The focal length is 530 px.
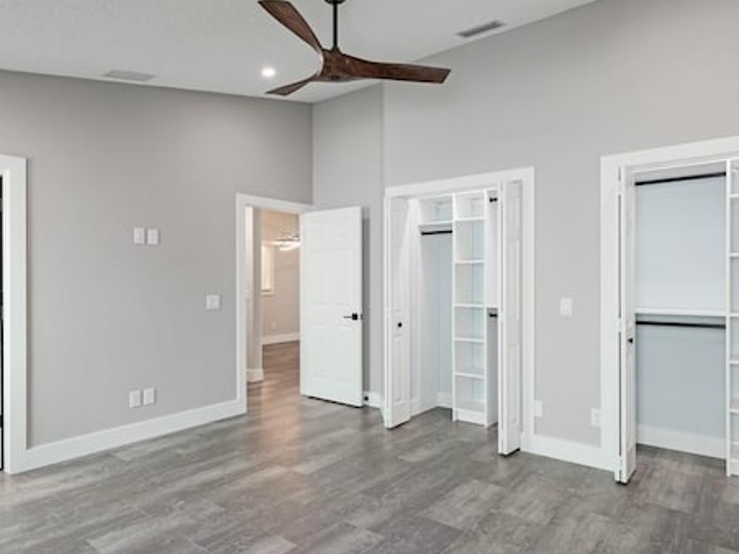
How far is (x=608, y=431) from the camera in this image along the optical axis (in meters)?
3.70

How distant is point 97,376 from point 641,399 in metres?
4.54

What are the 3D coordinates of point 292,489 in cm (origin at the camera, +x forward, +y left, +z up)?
(359, 51, -143)

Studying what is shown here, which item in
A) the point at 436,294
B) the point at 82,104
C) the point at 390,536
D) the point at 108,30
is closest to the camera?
the point at 390,536

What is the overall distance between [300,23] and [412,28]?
1470 mm

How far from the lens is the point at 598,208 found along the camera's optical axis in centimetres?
382

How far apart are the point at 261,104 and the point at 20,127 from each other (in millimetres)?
2234

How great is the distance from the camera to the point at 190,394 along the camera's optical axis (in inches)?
201

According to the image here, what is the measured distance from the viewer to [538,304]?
13.6 feet

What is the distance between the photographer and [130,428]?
4.68 metres

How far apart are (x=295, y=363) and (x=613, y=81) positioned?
6385mm

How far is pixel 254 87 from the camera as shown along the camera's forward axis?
5.12 m

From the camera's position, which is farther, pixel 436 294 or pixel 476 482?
pixel 436 294

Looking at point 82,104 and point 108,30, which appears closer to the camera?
point 108,30

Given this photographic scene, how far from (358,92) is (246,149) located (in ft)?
4.43

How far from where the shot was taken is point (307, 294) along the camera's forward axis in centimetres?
612

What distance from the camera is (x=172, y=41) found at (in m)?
3.89

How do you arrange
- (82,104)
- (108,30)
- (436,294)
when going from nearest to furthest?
(108,30), (82,104), (436,294)

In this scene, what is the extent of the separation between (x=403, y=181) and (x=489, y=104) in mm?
1063

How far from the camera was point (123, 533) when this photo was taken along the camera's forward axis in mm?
3052

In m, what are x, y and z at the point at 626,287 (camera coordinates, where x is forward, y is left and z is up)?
(3.64, -1.81, -0.07)

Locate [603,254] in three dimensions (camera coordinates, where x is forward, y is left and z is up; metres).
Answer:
(3.77, -1.71, 0.16)

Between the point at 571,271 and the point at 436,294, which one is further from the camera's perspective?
the point at 436,294
